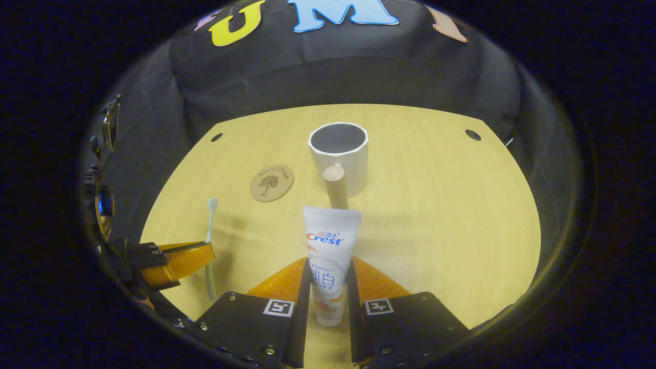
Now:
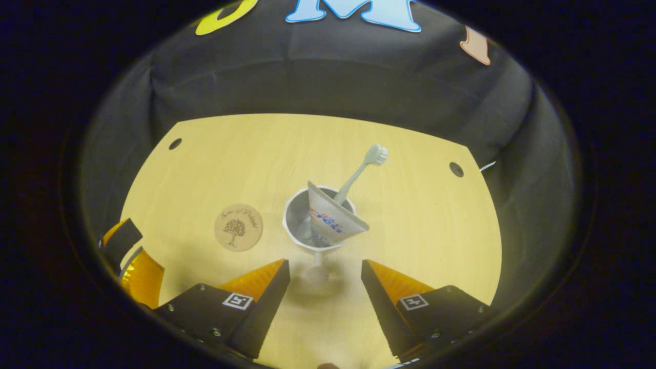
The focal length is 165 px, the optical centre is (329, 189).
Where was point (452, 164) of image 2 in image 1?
[467, 130]
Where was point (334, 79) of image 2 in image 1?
[347, 74]
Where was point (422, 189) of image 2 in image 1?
[439, 148]
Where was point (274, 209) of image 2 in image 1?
[304, 168]
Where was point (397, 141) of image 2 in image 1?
[411, 116]
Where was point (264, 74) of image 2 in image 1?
[288, 77]
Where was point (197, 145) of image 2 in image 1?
[236, 136]
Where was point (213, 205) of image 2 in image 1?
[251, 171]
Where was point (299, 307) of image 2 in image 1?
hidden
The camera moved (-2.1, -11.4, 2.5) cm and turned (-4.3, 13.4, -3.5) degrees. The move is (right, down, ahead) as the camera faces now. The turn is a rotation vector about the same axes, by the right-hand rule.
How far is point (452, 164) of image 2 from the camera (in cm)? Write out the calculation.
Same point in image 1: (467, 130)
Lens distortion: too large to triangulate
Estimated depth ~ 36.9 cm
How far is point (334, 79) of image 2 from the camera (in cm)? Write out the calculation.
Same point in image 1: (347, 74)
Lens distortion: too large to triangulate
Estimated depth ~ 37.6 cm
